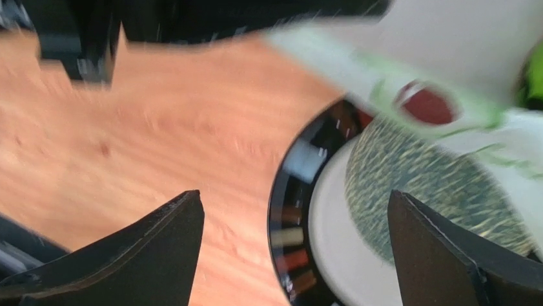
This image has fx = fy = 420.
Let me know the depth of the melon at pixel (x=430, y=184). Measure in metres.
The camera is 0.209 metres from the melon at pixel (x=430, y=184).
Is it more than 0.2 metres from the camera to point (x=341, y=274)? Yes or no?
Yes
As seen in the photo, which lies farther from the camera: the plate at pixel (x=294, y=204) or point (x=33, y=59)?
Point (x=33, y=59) is further.
